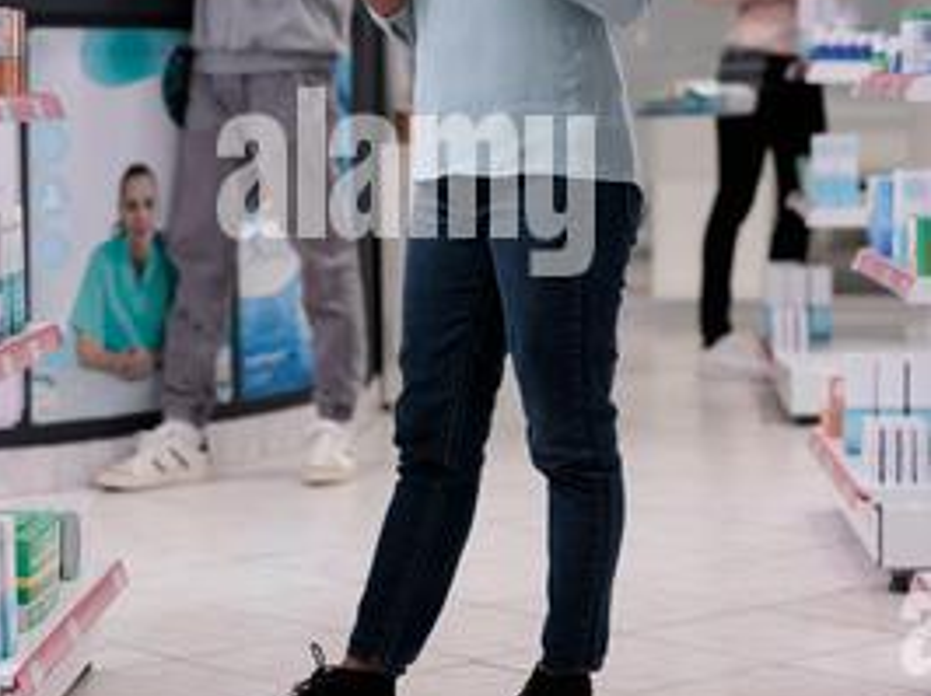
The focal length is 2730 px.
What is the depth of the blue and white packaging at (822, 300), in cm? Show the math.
Endpoints: (819, 264), (820, 345)
Real size ≈ 24.0 cm
Size in the image = √((820 − 819)² + (345 − 264)²) = 81 px
Distance from the camera = focal length × real size / size in the image = 2730 × 24.0 / 81 = 808.9 cm
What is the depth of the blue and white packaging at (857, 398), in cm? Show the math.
Endpoints: (858, 353), (858, 455)
Real size ≈ 20.3 cm
Size in the image = 455 − 353 = 102 px
Distance from the camera = focal length × real size / size in the image = 2730 × 20.3 / 102 = 543.3 cm
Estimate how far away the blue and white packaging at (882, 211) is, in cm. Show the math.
Endpoints: (881, 174), (881, 255)
Real size ≈ 17.3 cm
Size in the image = 255 − 174 = 81 px
Distance from the camera = focal length × real size / size in the image = 2730 × 17.3 / 81 = 583.1 cm
